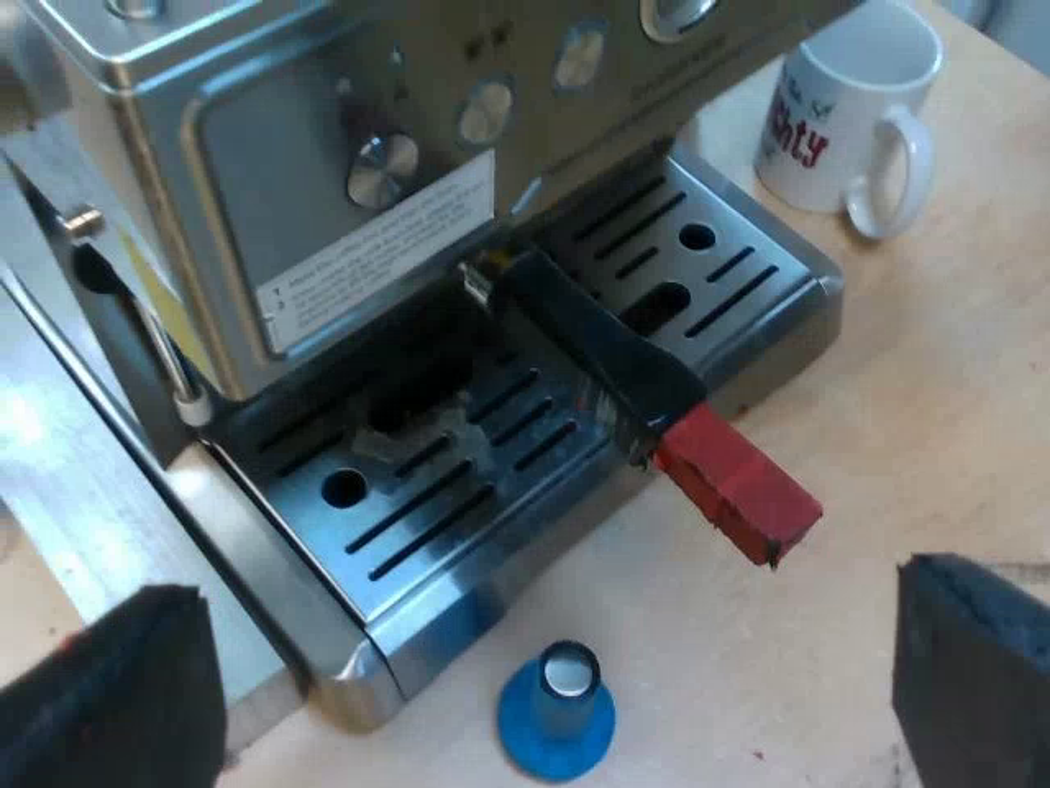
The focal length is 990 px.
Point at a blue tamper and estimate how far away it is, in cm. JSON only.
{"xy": [556, 708], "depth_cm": 37.7}
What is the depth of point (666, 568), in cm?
47.5
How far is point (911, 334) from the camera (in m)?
0.559
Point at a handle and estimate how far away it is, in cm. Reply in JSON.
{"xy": [601, 347], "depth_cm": 29.7}
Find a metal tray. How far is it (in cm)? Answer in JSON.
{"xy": [410, 509], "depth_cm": 42.1}
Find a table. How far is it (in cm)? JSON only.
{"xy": [917, 411], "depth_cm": 53.2}
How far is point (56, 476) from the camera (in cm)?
42.6
